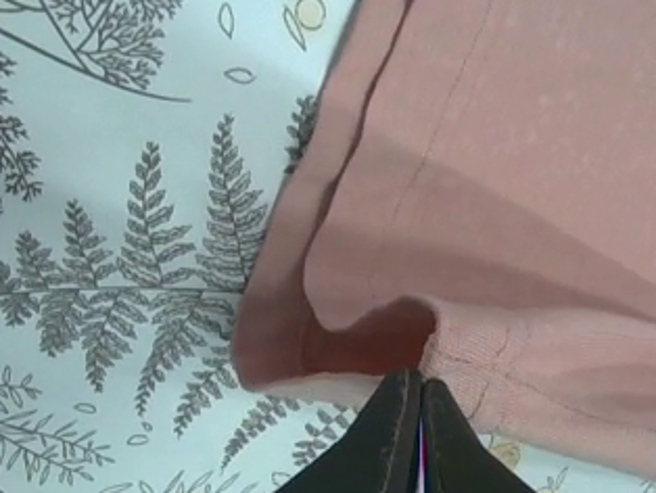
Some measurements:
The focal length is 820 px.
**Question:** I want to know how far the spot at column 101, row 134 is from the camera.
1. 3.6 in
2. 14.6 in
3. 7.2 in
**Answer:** 3

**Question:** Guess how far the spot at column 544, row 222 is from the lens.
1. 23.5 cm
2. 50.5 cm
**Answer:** 1

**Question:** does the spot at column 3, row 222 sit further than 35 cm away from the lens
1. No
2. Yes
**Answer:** 1

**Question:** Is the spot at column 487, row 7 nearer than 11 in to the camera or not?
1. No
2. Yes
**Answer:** 2

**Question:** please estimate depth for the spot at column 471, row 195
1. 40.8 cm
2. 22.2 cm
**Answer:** 2

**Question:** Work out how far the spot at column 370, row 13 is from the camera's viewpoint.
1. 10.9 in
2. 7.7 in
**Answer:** 2

